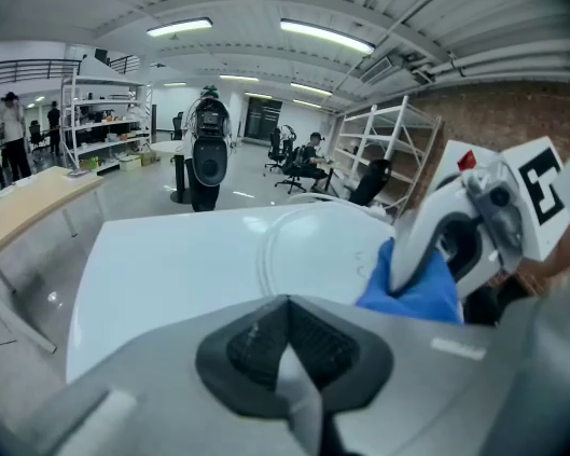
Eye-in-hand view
Query: What's the depth of the spot at column 133, row 166 in this frame?
Result: It's about 2.49m away.
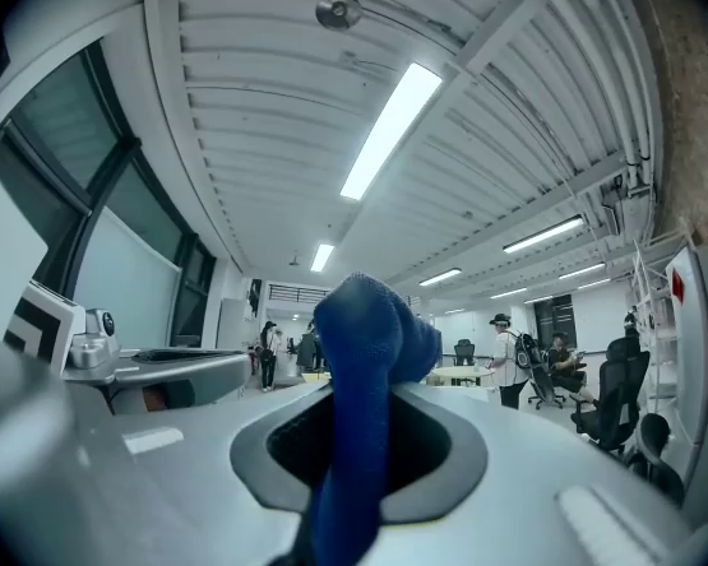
Query: What's the depth of the spot at column 443, row 233 in this frame?
Result: It's about 2.76m away.
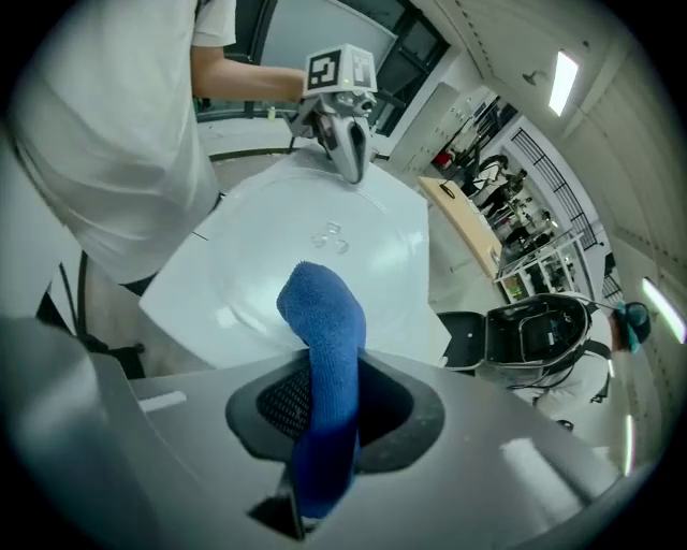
Query: What's the depth of the spot at column 322, row 314 in this frame?
Result: It's about 0.08m away.
